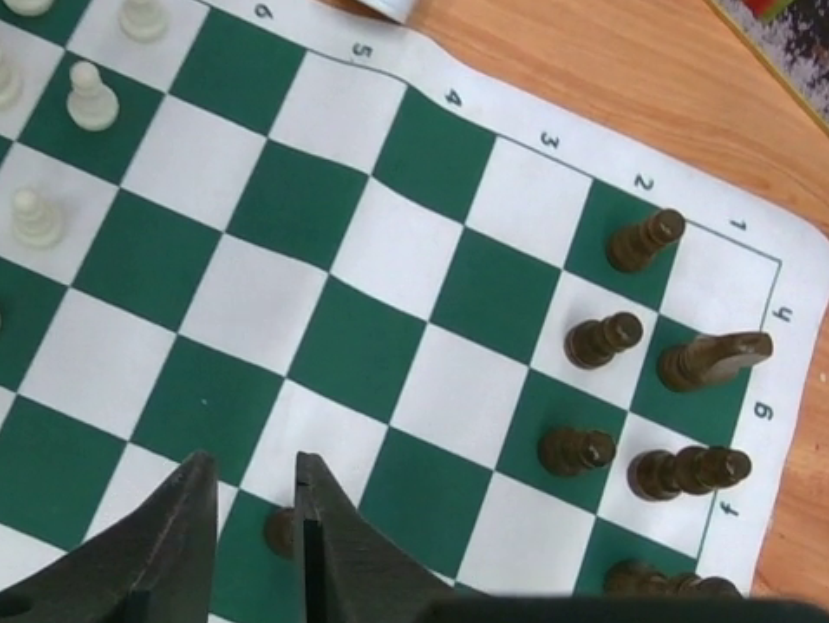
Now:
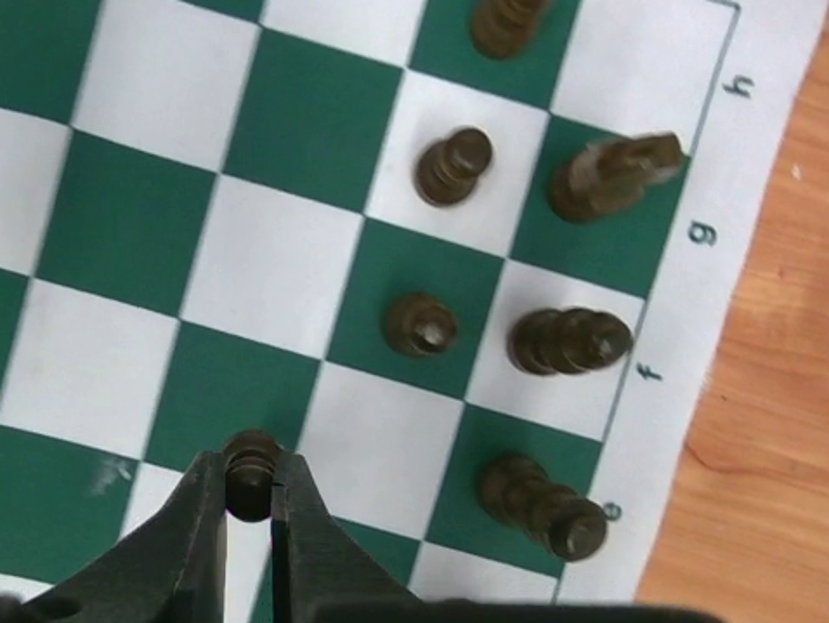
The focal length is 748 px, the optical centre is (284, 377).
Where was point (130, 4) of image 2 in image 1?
[377, 197]
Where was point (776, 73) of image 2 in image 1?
[806, 309]
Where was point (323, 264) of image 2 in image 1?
[497, 398]
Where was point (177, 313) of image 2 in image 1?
[388, 420]
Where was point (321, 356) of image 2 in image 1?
[493, 467]
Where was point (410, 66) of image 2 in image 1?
[565, 269]
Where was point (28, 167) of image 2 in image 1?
[290, 297]
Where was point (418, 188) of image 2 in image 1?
[569, 352]
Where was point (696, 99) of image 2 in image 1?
[755, 318]
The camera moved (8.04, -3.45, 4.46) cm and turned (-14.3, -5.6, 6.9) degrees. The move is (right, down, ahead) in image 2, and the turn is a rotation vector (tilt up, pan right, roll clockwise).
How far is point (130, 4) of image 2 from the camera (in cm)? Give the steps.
In image 1: (377, 197)
Lens distortion: small
Without the rotation = (377, 197) rotated by (14.3, 5.6, -6.9) degrees = (429, -39)
Disparity in x = 429 − 130 = 299 px
Pixels from centre = 429 − 284 = 145 px
Depth = (focal length × move right − pixels from centre × move ahead) / disparity = (748 × 8.04 − 145 × 4.46) / 299 = (6013.92 − 646.7) / 299 = 5367.22 / 299 = 18.0 cm
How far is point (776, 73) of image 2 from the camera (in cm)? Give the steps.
In image 1: (806, 309)
Lens distortion: small
Without the rotation = (806, 309) rotated by (14.3, 5.6, -6.9) degrees = (940, 19)
Disparity in x = 940 − 776 = 164 px
Pixels from centre = 940 − 284 = 656 px
Depth = (focal length × move right − pixels from centre × move ahead) / disparity = (748 × 8.04 − 656 × 4.46) / 164 = (6013.92 − 2925.76) / 164 = 3088.16 / 164 = 18.8 cm
